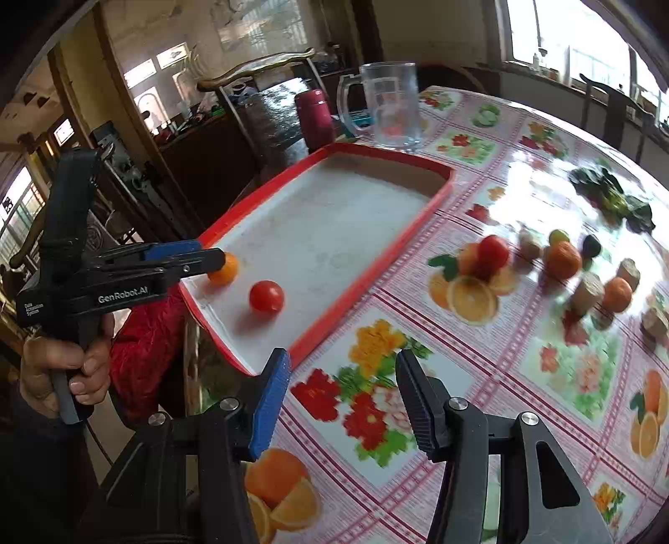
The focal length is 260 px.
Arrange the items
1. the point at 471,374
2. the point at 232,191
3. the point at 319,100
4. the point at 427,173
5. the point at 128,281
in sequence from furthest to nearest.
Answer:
the point at 232,191 > the point at 319,100 > the point at 427,173 > the point at 471,374 > the point at 128,281

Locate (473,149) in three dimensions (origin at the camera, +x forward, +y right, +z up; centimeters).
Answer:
(33.3, 21.5, 22.4)

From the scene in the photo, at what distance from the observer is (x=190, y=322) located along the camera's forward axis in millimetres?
250

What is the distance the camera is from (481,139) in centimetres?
33.9

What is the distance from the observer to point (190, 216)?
107.7cm

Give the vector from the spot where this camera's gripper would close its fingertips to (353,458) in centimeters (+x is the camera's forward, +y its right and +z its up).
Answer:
(1.1, 0.7, -7.4)

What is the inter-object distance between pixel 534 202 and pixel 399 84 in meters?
0.24

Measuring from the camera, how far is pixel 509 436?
60 millimetres

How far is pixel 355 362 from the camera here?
0.597 ft

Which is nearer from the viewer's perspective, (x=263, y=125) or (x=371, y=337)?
(x=371, y=337)

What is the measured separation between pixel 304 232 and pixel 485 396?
237 mm

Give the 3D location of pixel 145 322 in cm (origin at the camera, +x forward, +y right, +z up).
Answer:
(52.3, -50.8, -9.0)

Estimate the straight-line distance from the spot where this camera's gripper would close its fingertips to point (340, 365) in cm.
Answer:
5.7

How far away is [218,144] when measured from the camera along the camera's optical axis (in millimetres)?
919

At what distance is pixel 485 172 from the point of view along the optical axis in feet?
0.96

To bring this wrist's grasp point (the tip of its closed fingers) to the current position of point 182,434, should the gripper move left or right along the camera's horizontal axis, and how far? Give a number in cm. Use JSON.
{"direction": "left", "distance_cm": 5.3}

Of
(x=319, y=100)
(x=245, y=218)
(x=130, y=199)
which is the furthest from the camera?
(x=130, y=199)

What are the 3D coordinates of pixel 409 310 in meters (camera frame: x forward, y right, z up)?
(0.197, 0.054, -0.018)

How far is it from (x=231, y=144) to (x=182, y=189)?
314mm

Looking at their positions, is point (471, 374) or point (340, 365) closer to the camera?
point (471, 374)

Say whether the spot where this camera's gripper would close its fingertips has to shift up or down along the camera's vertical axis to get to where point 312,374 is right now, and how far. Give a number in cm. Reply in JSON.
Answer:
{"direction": "down", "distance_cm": 2.8}

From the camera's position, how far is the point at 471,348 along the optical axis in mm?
167

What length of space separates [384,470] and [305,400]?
75 millimetres

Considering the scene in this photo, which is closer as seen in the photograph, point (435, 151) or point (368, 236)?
point (368, 236)

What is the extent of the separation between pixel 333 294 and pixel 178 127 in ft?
4.14

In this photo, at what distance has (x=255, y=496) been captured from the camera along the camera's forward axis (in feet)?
0.43

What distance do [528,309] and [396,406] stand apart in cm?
13.5
